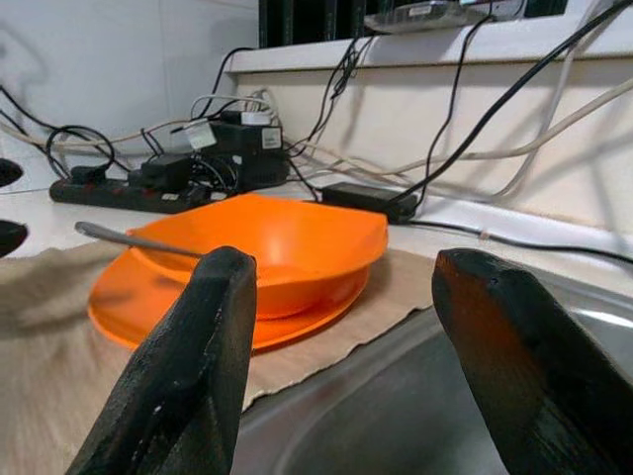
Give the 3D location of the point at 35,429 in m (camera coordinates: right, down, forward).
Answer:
(-0.140, 0.099, 0.192)

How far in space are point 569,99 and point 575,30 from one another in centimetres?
6.8

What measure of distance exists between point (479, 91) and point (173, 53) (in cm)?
59.7

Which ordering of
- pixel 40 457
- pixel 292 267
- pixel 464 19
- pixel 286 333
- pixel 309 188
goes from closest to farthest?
pixel 40 457, pixel 286 333, pixel 292 267, pixel 464 19, pixel 309 188

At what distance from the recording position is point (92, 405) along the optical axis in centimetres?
20.7

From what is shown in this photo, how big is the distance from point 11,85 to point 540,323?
2.685 feet

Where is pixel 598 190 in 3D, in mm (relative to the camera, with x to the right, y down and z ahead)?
(295, -43, 407)

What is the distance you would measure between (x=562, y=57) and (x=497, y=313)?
1.372 feet

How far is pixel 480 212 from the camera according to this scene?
1.634 ft

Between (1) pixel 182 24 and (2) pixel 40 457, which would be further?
(1) pixel 182 24

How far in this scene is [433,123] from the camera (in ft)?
1.701

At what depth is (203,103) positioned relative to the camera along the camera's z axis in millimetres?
823

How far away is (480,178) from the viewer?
0.495 m

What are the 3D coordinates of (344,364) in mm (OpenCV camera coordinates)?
(17, 84, 246)

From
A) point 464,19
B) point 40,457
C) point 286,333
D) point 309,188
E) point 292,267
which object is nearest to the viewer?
point 40,457

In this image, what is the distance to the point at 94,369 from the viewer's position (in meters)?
0.235

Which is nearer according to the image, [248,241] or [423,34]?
[248,241]

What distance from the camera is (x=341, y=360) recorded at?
0.248m

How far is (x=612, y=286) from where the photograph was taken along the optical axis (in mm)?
364

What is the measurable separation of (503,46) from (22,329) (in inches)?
20.12

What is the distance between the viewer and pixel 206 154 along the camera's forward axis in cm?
70.5

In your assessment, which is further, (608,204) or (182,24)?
(182,24)

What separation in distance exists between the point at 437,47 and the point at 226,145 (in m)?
0.383
